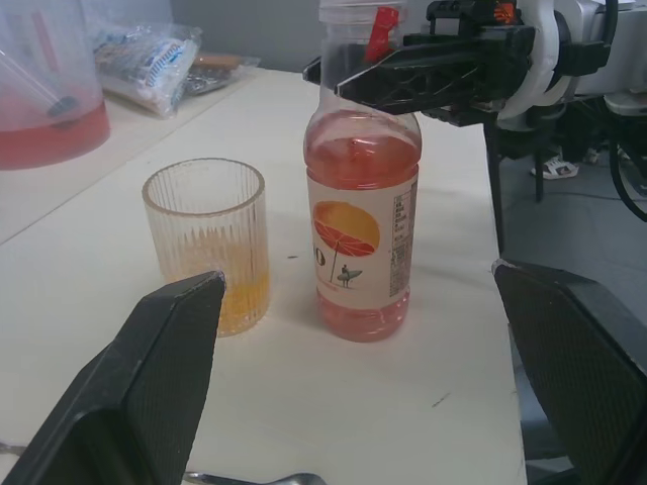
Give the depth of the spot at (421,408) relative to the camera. Around 21.7 cm
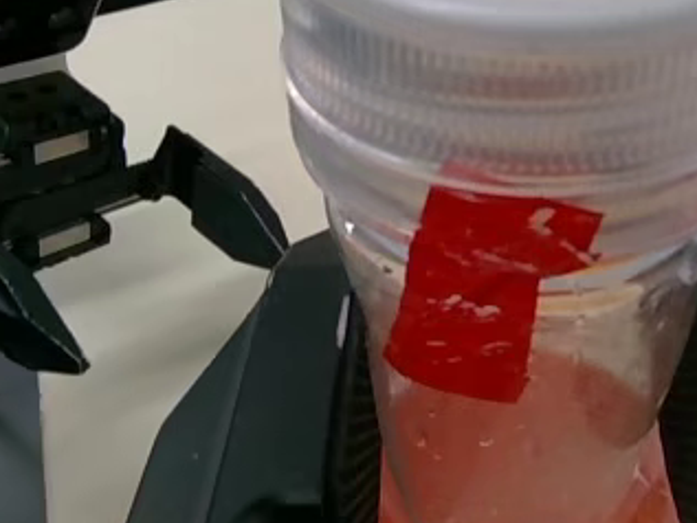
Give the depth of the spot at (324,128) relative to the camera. Around 6.1 cm
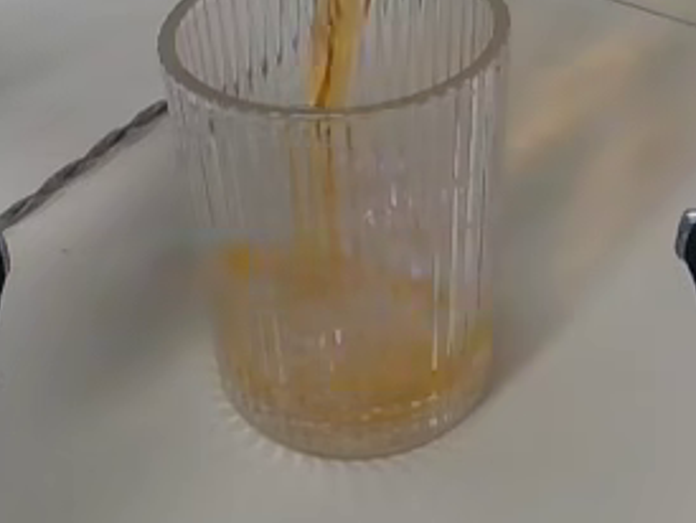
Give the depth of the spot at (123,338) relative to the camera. Around 25.7 cm
